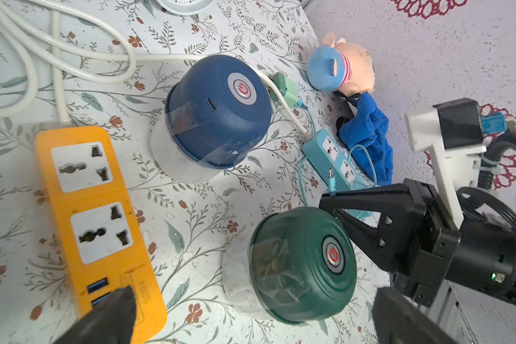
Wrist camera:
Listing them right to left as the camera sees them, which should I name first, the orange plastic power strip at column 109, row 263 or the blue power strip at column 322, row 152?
the blue power strip
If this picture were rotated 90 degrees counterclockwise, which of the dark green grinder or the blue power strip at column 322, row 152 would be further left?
the blue power strip
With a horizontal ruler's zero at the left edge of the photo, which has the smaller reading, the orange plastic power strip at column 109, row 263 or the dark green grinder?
the orange plastic power strip
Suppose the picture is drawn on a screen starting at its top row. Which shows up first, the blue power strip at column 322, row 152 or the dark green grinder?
the blue power strip
